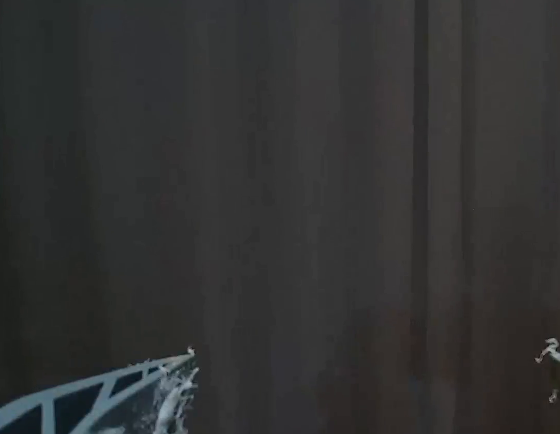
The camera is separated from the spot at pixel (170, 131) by 1.05 metres.
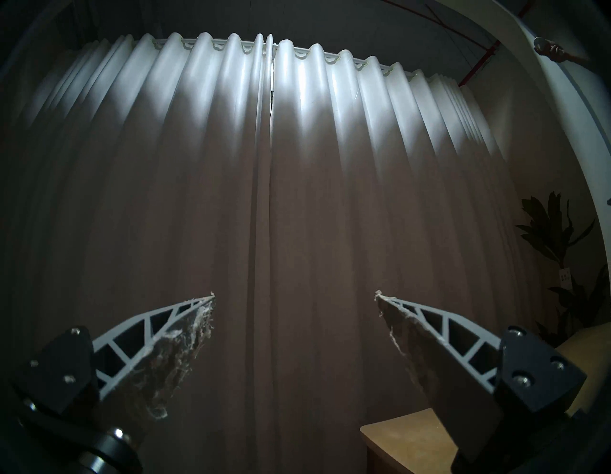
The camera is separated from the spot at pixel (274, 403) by 0.81 metres.
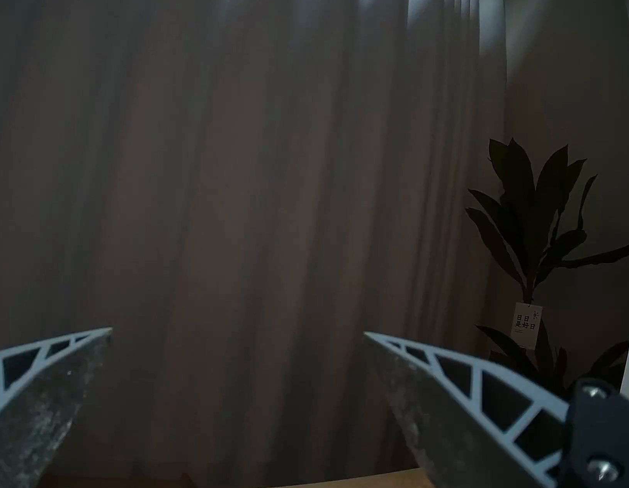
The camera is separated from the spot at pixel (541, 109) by 1.51 metres.
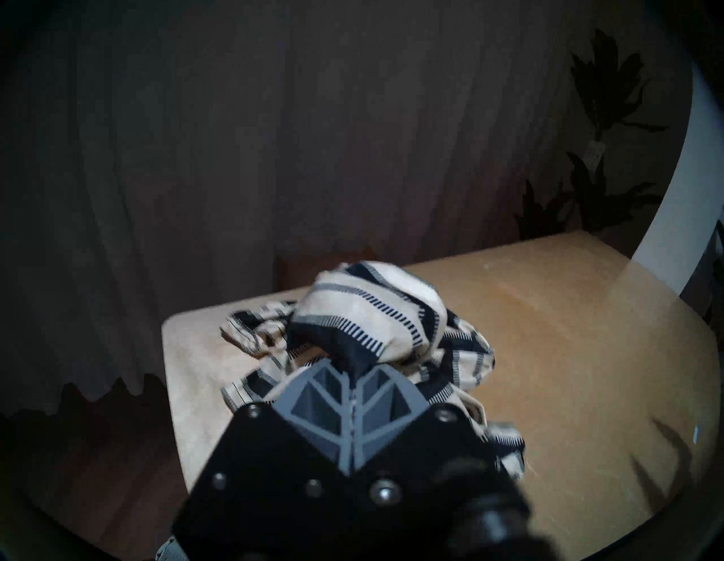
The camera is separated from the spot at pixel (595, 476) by 0.20 metres.
